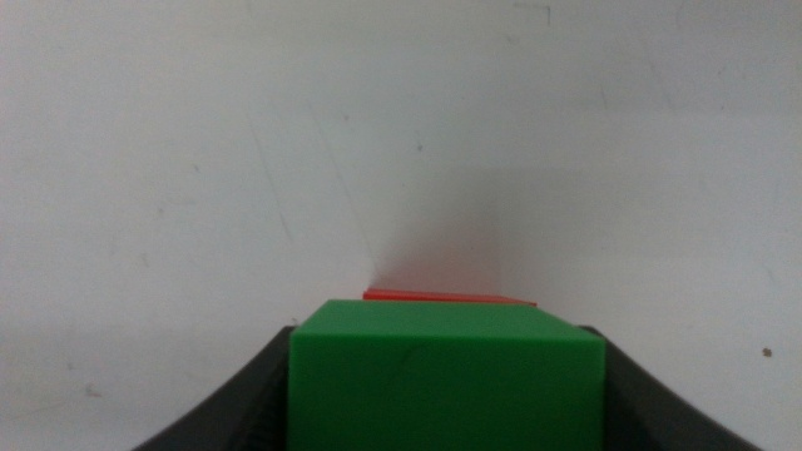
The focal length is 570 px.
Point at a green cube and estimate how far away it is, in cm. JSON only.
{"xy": [439, 376], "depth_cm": 10.1}
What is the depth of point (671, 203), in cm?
21.6
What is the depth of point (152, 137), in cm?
20.8
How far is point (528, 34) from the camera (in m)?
0.217
